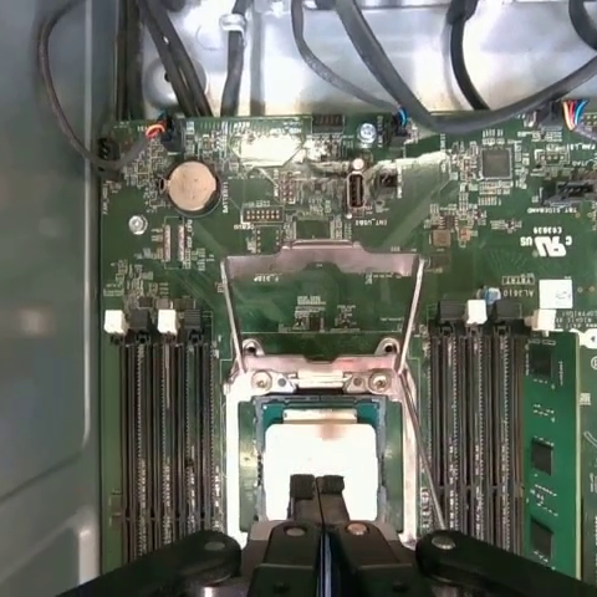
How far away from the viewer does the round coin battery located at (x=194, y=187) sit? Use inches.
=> 7.8 in
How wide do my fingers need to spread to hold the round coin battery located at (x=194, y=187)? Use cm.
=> 2.3 cm
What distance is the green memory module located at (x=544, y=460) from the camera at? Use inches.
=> 6.9 in
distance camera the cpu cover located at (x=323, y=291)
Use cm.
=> 20.0 cm
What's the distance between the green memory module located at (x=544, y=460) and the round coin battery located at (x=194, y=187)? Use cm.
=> 16.6 cm
